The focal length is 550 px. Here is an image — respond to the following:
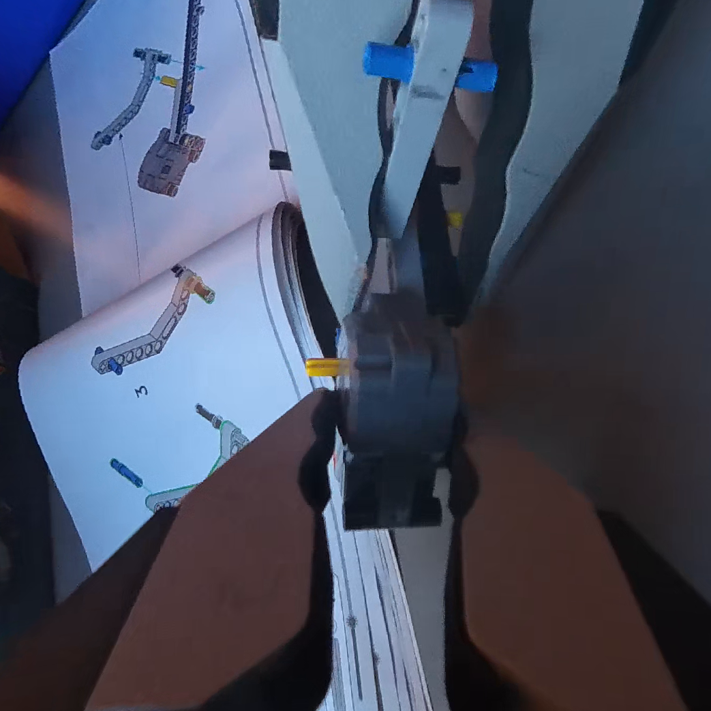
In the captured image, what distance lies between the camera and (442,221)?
149 millimetres

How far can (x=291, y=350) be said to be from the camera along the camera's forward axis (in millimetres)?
177

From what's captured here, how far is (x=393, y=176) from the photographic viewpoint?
0.407 feet

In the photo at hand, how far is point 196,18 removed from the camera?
0.283 m

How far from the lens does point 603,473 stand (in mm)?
137

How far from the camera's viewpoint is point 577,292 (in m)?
0.155

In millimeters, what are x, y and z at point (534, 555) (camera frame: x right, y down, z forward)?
(28, 31, 78)

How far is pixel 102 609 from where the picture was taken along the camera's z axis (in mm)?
74

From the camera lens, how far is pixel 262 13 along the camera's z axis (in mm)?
109

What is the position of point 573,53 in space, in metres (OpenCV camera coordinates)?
(0.045, -0.058, 0.120)

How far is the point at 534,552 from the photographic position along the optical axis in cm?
7.9

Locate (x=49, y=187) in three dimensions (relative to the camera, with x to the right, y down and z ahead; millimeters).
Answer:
(-159, -83, 322)
